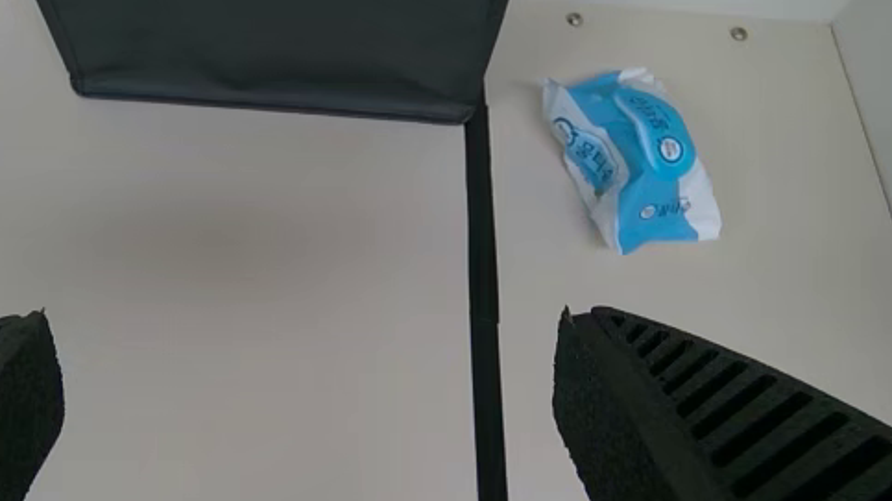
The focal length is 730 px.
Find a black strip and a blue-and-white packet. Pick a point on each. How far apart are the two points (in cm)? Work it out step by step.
Black strip: at (486, 378), depth ≈ 45.5 cm
Blue-and-white packet: at (632, 159), depth ≈ 46.5 cm
Gap across the image ≈ 16.9 cm
Depth gap = 46.5 − 45.5 = 1.0 cm
Total distance = √(gap across the image² + depth gap²) = √(16.9² + 1.0²) = 16.9 cm
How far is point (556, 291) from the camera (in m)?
0.484
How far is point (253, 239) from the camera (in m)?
0.482
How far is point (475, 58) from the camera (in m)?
0.482
